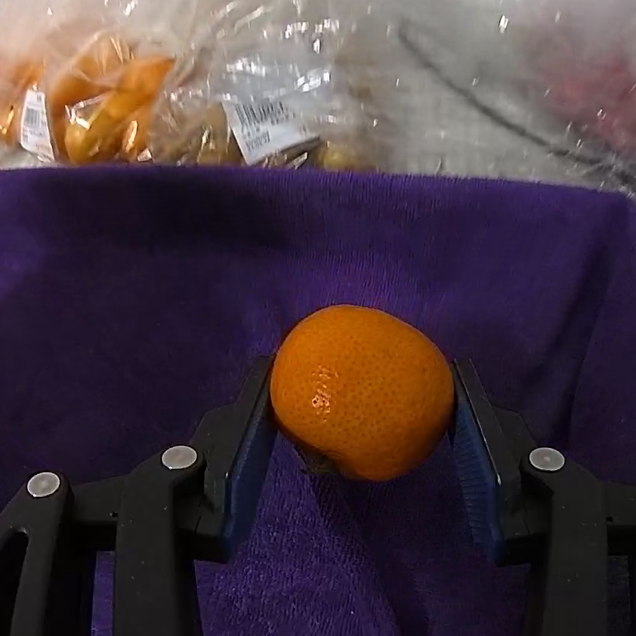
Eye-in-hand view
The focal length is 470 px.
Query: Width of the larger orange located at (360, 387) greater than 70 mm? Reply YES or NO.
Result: NO
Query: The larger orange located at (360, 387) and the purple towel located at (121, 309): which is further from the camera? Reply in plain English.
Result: The purple towel is farther.
